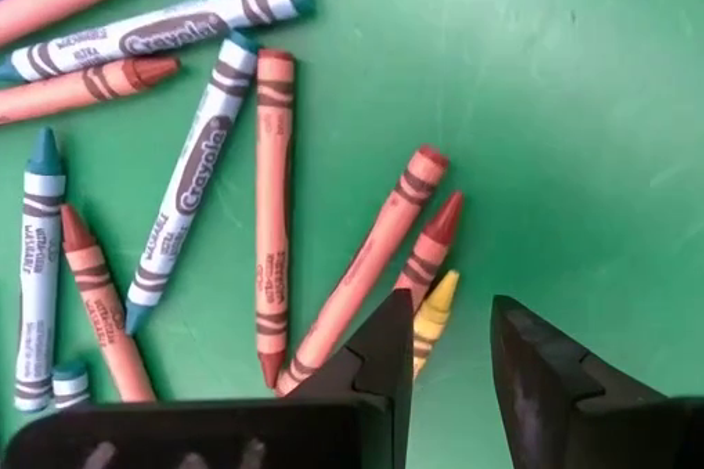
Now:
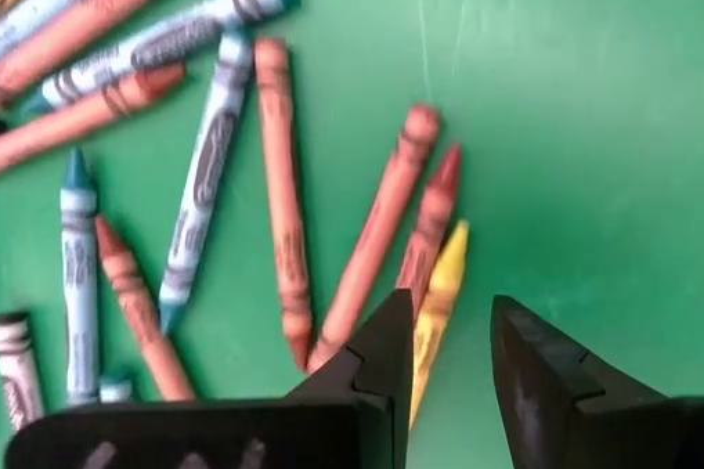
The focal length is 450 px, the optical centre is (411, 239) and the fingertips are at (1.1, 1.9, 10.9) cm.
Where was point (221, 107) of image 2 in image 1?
[216, 114]
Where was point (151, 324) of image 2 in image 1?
[115, 322]
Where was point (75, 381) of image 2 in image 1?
[25, 369]
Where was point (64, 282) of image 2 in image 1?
[21, 266]
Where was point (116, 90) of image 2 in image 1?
[100, 74]
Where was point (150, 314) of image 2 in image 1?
[114, 312]
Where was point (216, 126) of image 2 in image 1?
[208, 133]
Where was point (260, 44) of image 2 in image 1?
[266, 55]
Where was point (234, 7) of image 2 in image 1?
[242, 7]
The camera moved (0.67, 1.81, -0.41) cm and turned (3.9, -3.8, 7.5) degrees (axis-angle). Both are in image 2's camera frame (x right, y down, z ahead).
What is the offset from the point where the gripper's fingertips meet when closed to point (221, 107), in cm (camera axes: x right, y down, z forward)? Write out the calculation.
Match in image 1: (216, 114)
Lens distortion: small
With the camera's turn undone = (216, 114) rotated by (-3.9, 3.8, -7.5) degrees = (241, 173)
Shift in y = 173 − 107 = 66 px
Pixels from centre = 173 − 239 = -66 px
Depth = (focal length × move down − pixels from centre × move ahead) / shift = (450 × 1.81 − (-66) × (-0.41)) / 66 = (814.5 − 27.06) / 66 = 787.44 / 66 = 11.9 cm
Right of the camera = (x − centre x) × depth / focal length = (221 − 411) × 11.9 / 450 = -5.0 cm
Down from the camera = (y − centre y) × depth / focal length = (107 − 239) × 11.9 / 450 = -3.5 cm
Offset = (right, down, depth) − fingertips = (-5.0, -3.5, 11.9) − (1.1, 1.9, 10.9) = (-6.1, -5.4, 1.0) cm
Between the fingers? no
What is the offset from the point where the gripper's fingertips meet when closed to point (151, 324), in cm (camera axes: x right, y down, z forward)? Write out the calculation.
Match in image 1: (115, 322)
Lens distortion: small
With the camera's turn undone = (115, 322) rotated by (-3.9, 3.8, -7.5) degrees = (166, 386)
Shift in y = 386 − 324 = 62 px
Pixels from centre = 386 − 239 = 147 px
Depth = (focal length × move down − pixels from centre × move ahead) / shift = (450 × 1.81 − 147 × (-0.41)) / 62 = (814.5 − (-60.27)) / 62 = 874.77 / 62 = 14.1 cm
Right of the camera ≈ -8.3 cm
Down from the camera ≈ 2.7 cm
Offset = (right, down, depth) − fingertips = (-8.3, 2.7, 14.1) − (1.1, 1.9, 10.9) = (-9.4, 0.8, 3.2) cm
Between the fingers? no
